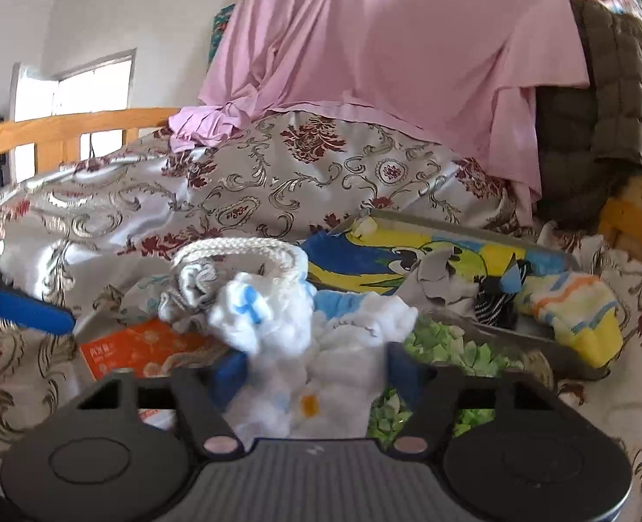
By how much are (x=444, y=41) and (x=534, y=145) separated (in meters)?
0.507

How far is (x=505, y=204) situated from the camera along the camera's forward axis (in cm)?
57.2

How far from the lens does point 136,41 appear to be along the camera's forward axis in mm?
1151

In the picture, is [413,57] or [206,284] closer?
[206,284]

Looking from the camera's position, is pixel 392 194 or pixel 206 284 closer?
pixel 206 284

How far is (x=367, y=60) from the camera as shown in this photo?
87.2cm

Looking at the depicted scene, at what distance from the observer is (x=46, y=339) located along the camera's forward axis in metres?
0.188

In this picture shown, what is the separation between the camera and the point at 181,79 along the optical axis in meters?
1.158

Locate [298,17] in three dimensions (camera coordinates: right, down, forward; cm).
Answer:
(-7.4, -85.8, 89.6)

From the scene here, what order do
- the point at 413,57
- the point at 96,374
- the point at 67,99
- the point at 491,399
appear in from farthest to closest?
the point at 67,99, the point at 413,57, the point at 96,374, the point at 491,399

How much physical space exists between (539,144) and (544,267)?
39.2cm

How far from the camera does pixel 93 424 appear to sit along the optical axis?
0.163ft

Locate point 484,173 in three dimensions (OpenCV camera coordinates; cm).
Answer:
(36.6, -20.0, 64.3)

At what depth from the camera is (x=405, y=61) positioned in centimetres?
85.9

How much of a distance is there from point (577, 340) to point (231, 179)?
1.867 feet

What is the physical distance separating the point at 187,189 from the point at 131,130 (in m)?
0.334

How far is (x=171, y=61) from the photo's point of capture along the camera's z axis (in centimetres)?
114.9

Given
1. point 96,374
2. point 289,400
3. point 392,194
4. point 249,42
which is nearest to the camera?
point 289,400

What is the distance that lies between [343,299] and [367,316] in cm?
1.9

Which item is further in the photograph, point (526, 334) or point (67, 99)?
point (67, 99)

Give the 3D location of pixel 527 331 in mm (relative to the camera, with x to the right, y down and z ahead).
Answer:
(188, 62, 245)

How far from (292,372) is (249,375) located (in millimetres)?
18

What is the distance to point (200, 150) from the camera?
0.671m
